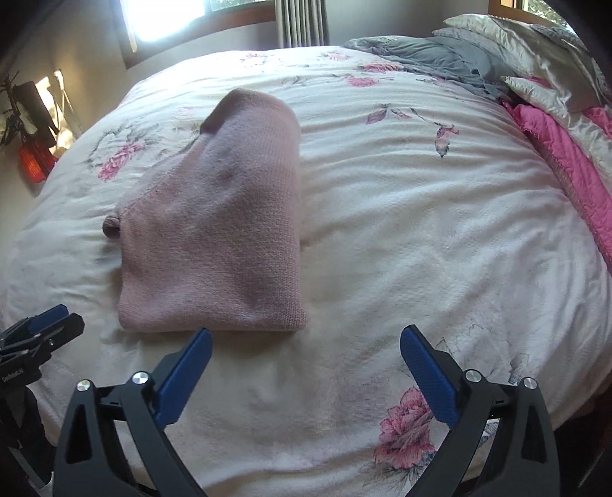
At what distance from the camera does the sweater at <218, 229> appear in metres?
0.198m.
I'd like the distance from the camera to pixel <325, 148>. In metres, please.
0.313m.
